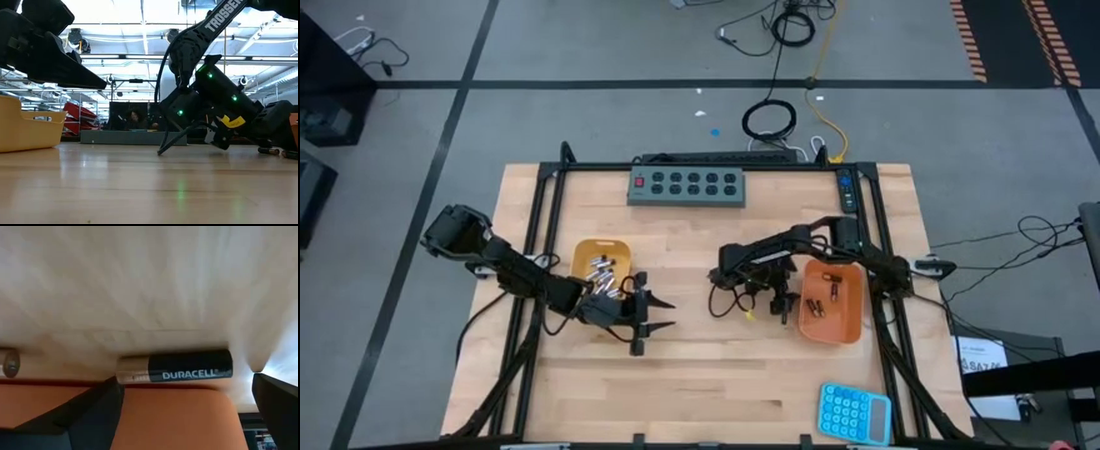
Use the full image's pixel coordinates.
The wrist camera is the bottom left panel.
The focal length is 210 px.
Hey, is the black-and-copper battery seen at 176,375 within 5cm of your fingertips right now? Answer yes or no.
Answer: yes
